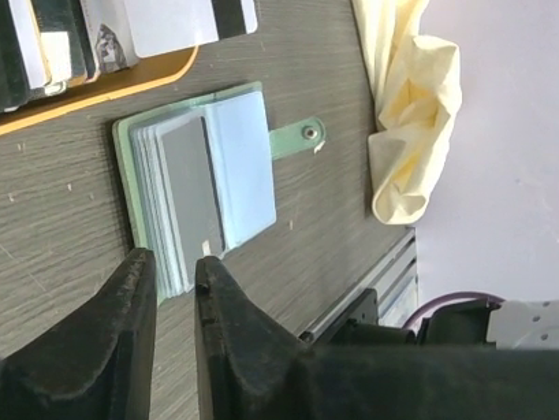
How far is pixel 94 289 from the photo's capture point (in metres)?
0.284

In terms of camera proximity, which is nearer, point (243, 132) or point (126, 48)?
point (126, 48)

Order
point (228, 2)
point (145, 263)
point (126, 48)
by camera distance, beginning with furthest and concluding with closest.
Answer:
1. point (126, 48)
2. point (228, 2)
3. point (145, 263)

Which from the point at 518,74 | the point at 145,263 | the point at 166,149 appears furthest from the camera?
the point at 518,74

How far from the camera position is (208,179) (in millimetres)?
348

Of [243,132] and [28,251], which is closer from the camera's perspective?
[28,251]

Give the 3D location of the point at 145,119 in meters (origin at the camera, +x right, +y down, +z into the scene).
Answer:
(-0.073, -0.049, 0.311)

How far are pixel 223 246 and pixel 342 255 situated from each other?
25.2cm

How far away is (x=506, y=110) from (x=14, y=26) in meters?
0.692

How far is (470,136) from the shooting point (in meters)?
0.794

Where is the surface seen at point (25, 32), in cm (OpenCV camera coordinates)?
(-8.6, -6.0, 18.8)

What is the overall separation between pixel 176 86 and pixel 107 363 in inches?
11.30

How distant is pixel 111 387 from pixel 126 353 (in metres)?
0.014

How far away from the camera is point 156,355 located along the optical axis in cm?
33.1

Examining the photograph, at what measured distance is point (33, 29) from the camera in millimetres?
192

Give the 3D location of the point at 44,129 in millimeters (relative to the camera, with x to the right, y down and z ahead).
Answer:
(-105, -36, 251)

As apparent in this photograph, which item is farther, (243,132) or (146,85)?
(243,132)

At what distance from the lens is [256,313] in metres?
0.098

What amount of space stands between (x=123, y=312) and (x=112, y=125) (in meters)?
0.214

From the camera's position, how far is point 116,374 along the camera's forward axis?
72 millimetres

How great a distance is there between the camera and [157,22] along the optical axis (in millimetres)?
226

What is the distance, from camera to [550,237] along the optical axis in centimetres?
78.9
